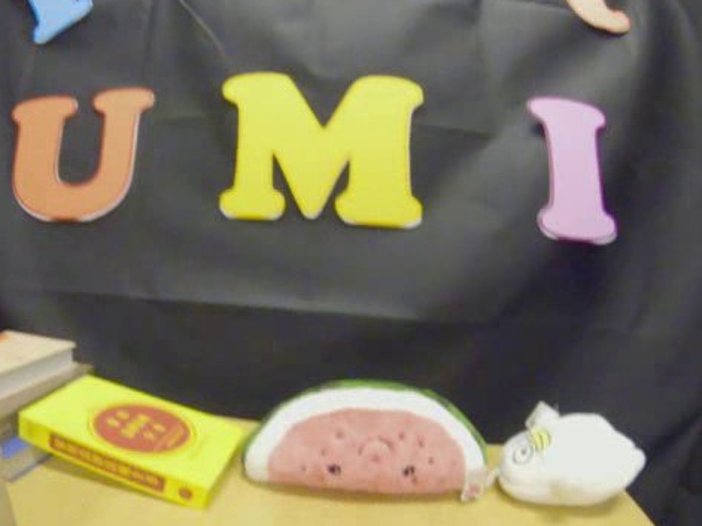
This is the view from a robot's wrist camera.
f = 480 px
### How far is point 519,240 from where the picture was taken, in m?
Point 519,240 sits about 0.811m away.

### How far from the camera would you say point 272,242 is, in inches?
It's roughly 32.5in from the lens.

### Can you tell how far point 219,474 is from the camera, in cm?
49.3cm from the camera.

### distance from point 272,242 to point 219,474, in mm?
Straight line: 464mm.

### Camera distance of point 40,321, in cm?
The depth is 82.1cm.

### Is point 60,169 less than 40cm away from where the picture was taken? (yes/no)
No.

